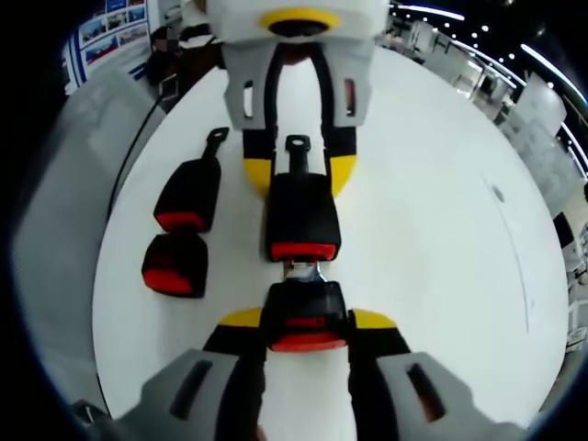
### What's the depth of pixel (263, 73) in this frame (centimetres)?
9.0 cm

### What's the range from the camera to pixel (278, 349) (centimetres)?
10.5 cm

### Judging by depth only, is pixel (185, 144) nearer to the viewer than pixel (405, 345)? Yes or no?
no

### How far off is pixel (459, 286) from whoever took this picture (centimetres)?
14.1 cm

